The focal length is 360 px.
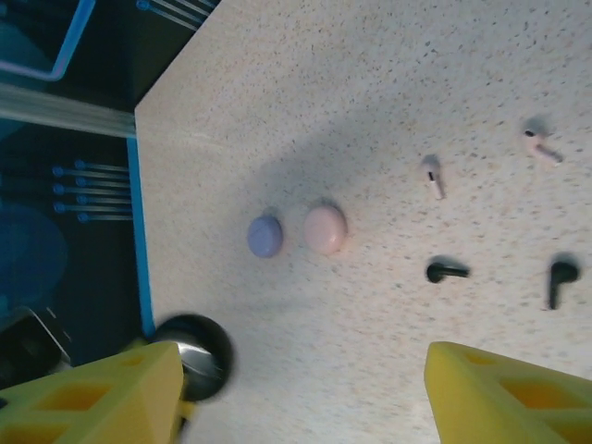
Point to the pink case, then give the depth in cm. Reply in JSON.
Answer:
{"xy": [326, 229], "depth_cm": 35.4}

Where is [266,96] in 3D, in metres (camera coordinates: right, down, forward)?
(-0.038, -0.161, 0.451)

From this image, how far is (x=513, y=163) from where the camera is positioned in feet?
0.838

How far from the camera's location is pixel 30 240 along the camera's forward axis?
2.113ft

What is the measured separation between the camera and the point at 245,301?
475mm

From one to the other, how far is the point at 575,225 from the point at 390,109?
0.561ft

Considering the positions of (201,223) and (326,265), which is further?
(201,223)

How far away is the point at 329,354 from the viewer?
1.221ft

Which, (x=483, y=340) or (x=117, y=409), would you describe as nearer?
(x=117, y=409)

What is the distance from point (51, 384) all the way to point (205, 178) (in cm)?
50.2

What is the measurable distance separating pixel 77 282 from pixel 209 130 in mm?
400

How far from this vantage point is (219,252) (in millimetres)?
521

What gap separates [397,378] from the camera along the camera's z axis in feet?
1.041

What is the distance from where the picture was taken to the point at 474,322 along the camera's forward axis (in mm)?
273

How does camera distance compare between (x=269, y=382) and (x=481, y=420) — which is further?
(x=269, y=382)

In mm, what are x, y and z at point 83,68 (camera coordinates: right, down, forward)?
(-380, -279, 637)

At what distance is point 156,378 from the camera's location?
0.079 metres

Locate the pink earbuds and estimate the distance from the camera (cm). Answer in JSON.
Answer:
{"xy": [433, 177], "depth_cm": 28.4}

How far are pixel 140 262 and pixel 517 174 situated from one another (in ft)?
2.287
